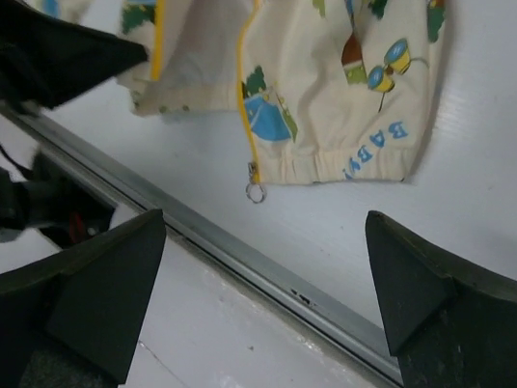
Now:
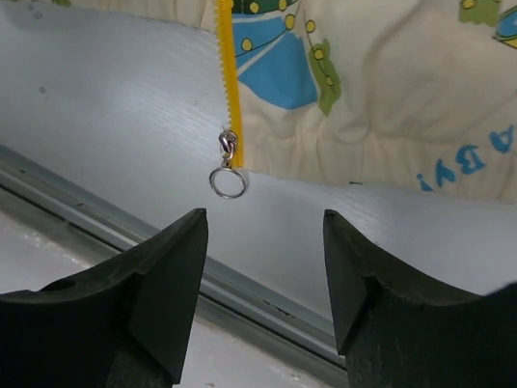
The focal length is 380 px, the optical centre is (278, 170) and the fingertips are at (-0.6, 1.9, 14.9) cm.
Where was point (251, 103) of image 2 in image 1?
[257, 142]
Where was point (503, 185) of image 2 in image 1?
[386, 165]
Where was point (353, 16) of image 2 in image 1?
[293, 91]
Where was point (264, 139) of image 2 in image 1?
[266, 161]
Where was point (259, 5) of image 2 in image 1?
[250, 92]
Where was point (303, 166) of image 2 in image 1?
[286, 174]
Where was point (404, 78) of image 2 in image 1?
[326, 117]
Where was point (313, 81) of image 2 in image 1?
[287, 127]
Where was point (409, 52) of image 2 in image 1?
[325, 103]
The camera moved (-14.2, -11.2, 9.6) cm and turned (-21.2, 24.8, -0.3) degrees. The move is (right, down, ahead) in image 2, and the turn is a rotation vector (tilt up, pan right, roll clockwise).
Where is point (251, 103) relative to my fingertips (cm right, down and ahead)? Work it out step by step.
Match in image 1: (257, 142)
Lens distortion: small
Corrected for the turn = (257, 142) rotated by (21.2, -24.8, 0.3) degrees = (61, -29)
Shift in x = 61 − 251 = -190 px
Pixels from centre = 61 − 278 = -217 px
Depth = (focal length × move right − pixels from centre × move ahead) / shift = (380 × (-14.2) − (-217) × 9.6) / (-190) = (-5396 − (-2083.2)) / (-190) = -3312.8 / (-190) = 17.4 cm
Right of the camera = (x − centre x) × depth / focal length = (251 − 278) × 17.4 / 380 = -1.2 cm
Down from the camera = (y − centre y) × depth / focal length = (103 − 170) × 17.4 / 380 = -3.1 cm
From the fingertips = (right, down, depth) − fingertips = (-1.2, -3.1, 17.4) − (-0.6, 1.9, 14.9) = (-0.6, -5.0, 2.5) cm
Would the fingertips close on that exact spot? no
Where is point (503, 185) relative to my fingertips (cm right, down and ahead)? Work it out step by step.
Match in image 1: (386, 165)
Lens distortion: small
Corrected for the turn = (386, 165) rotated by (21.2, -24.8, 0.3) degrees = (218, 17)
Shift in x = 218 − 503 = -285 px
Pixels from centre = 218 − 278 = -60 px
Depth = (focal length × move right − pixels from centre × move ahead) / shift = (380 × (-14.2) − (-60) × 9.6) / (-285) = (-5396 − (-576)) / (-285) = -4820 / (-285) = 16.9 cm
Right of the camera = (x − centre x) × depth / focal length = (503 − 278) × 16.9 / 380 = 10.0 cm
Down from the camera = (y − centre y) × depth / focal length = (185 − 170) × 16.9 / 380 = 0.7 cm
From the fingertips = (right, down, depth) − fingertips = (10.0, 0.7, 16.9) − (-0.6, 1.9, 14.9) = (10.6, -1.2, 2.0) cm
Would the fingertips close on that exact spot? no
